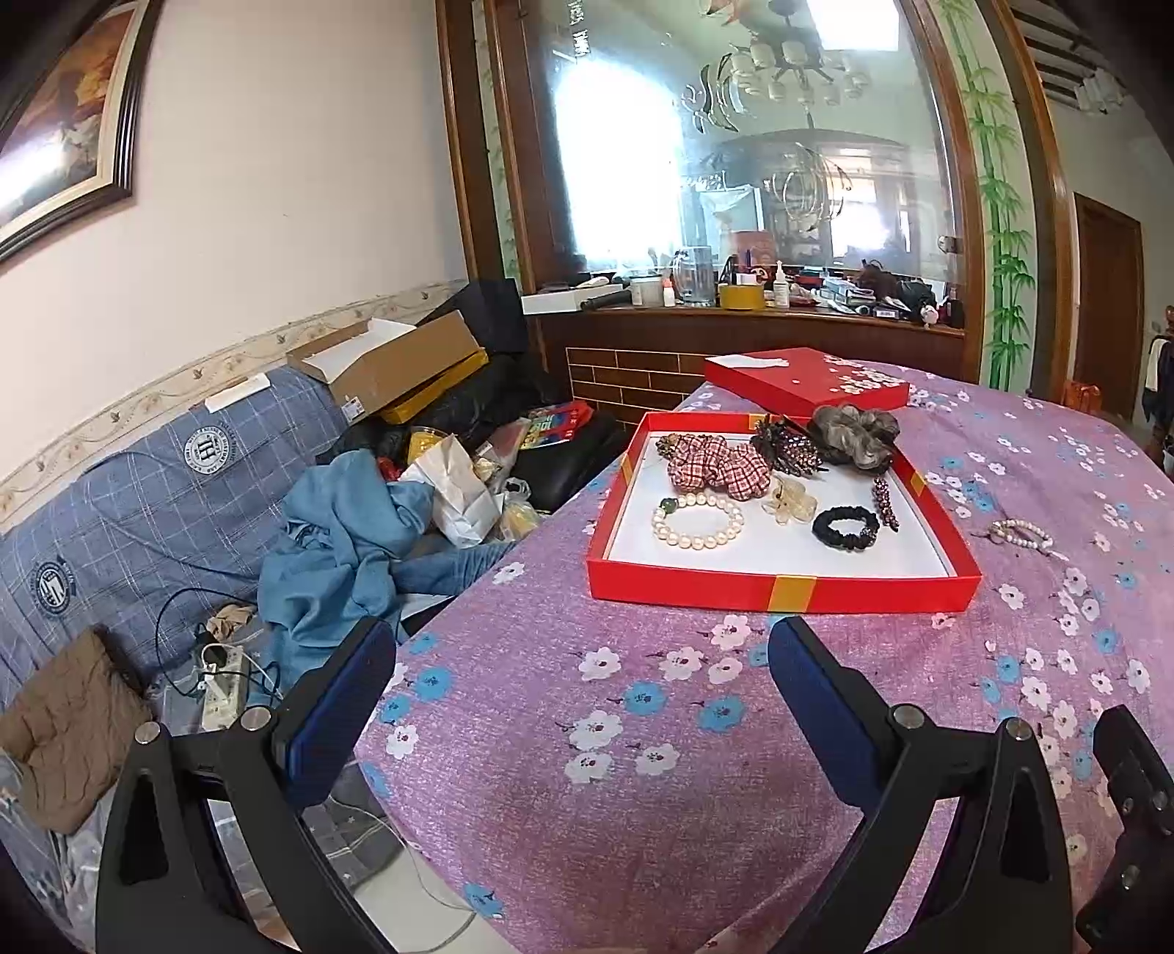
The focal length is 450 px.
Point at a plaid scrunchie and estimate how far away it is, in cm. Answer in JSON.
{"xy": [703, 461], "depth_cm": 35.9}
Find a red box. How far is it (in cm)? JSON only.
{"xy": [813, 379], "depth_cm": 55.2}
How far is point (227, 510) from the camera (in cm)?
82.9
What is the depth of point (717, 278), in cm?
98.6
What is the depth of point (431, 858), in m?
0.145
